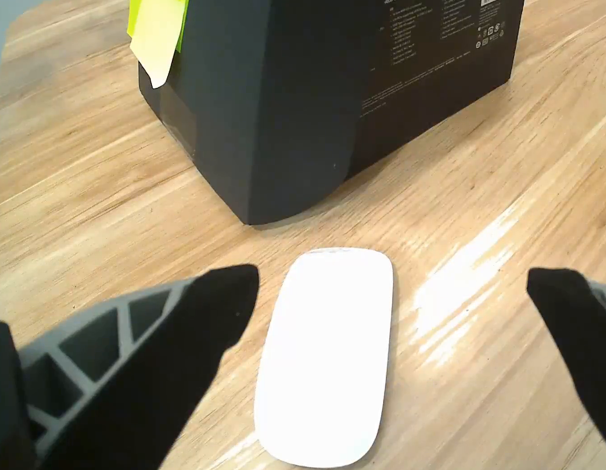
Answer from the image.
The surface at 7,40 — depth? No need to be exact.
The z-distance from the camera to the surface at 7,40 is 57cm.
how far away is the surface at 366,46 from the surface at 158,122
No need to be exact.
Straight-line distance, the surface at 158,122 to the surface at 366,46: 23cm.
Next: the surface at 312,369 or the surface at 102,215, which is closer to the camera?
For the surface at 312,369 versus the surface at 102,215, closer to the camera is the surface at 312,369.
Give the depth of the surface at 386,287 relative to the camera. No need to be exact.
From the lens, the surface at 386,287 is about 23cm away.
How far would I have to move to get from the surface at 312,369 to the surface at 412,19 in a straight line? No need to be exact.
The distance of the surface at 312,369 from the surface at 412,19 is about 20cm.
